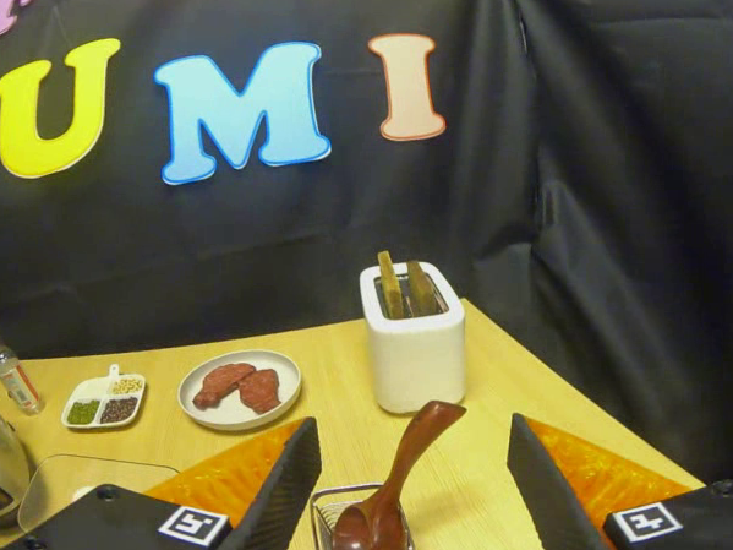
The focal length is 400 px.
> What's the range from the camera to the point at 206,350? Use cm.
75.1
> depth from camera for the wooden tabletop at 483,546
Use cm.
28.7
> What's the depth to the small white divided dish at 104,402? Use cm.
55.2
> the round plate at 239,387 further than 90 centimetres from cam
Write 1 for yes and 0 for no.
0
> How far is it from the round plate at 239,387 over to the wooden tabletop at 483,546? Use cm.
46.0
